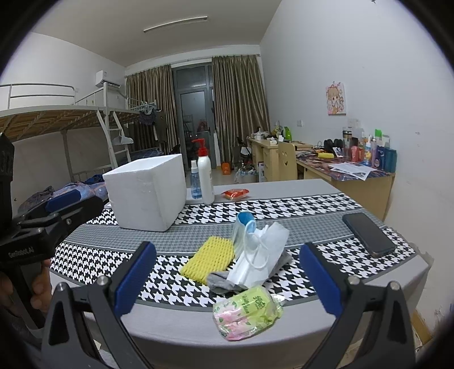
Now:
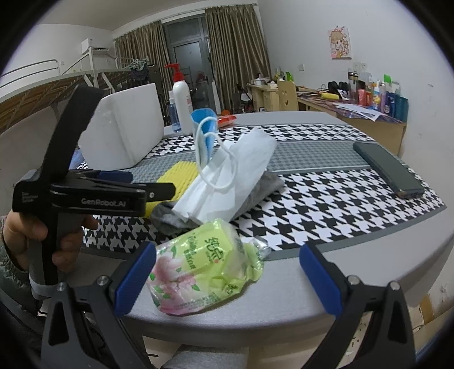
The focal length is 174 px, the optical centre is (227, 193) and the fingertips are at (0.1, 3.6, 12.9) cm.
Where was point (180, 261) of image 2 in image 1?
[240, 310]
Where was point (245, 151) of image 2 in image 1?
[271, 240]
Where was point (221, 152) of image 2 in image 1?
[254, 239]
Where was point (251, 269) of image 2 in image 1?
[277, 311]
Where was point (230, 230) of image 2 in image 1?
[266, 291]
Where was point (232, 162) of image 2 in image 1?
[266, 252]
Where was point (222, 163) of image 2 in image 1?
[256, 249]
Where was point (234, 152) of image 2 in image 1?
[264, 242]
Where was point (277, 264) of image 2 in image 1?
[291, 307]
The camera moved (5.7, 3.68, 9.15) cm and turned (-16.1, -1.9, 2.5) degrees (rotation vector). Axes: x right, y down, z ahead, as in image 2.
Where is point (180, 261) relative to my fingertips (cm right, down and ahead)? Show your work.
Same point in image 1: (240, 310)
Lens distortion: too large to triangulate
Depth ≈ 10.7 cm
Right of the camera ≈ -3.1 cm
Down from the camera ≈ 4.6 cm
From the fingertips = (right, down, depth) − fingertips = (-3.1, 4.6, 10.7) − (0.1, 3.6, 12.9) = (-3.2, 1.0, -2.2) cm
Between the fingers? maybe
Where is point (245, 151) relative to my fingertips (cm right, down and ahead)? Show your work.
Same point in image 1: (271, 240)
Lens distortion: too large to triangulate
Depth ≈ 16.3 cm
Right of the camera ≈ 1.7 cm
Down from the camera ≈ -4.1 cm
From the fingertips = (right, down, depth) − fingertips = (1.7, -4.1, 16.3) − (0.1, 3.6, 12.9) = (1.6, -7.7, 3.4) cm
Between the fingers? no
